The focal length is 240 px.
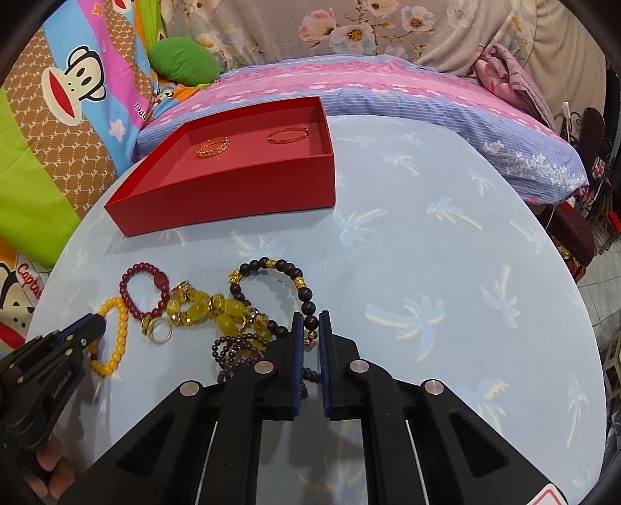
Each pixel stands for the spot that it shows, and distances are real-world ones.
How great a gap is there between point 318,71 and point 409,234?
77.4 centimetres

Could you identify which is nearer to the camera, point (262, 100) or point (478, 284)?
point (478, 284)

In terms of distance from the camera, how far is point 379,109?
0.380 metres

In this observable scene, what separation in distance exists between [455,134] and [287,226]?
339 millimetres

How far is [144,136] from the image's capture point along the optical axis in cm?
41.4

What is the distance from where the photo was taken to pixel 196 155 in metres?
0.327

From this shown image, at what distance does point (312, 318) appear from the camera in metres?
0.133

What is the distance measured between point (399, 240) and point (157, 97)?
2.745 ft

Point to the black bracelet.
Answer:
[272, 266]

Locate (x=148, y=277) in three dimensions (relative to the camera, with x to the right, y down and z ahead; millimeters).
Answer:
(-146, 15, 178)

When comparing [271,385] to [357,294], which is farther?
[357,294]

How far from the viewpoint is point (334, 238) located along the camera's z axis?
0.601ft

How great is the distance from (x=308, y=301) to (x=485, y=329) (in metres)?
0.118

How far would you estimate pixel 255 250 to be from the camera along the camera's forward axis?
184 mm

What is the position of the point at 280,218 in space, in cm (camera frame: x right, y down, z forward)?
(-2.7, -3.7, 20.3)

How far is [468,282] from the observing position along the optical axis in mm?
146

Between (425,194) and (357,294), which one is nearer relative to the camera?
(357,294)

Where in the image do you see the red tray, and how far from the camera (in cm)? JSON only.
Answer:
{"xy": [241, 194], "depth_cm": 18.7}

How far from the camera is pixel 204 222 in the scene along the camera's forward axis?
0.211 meters
